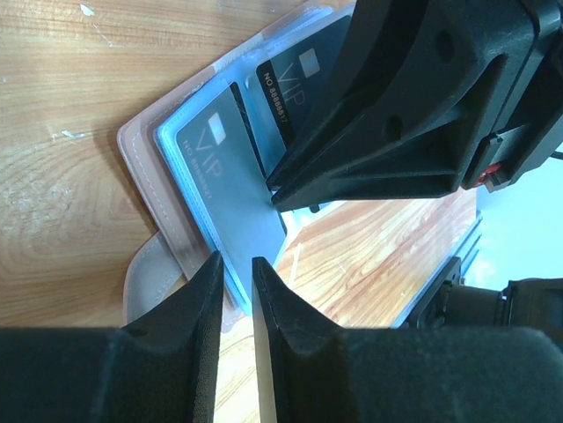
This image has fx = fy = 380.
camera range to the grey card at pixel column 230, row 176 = 16 centimetres
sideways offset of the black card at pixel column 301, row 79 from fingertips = Right: 3 centimetres
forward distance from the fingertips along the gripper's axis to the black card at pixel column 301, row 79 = 8 centimetres
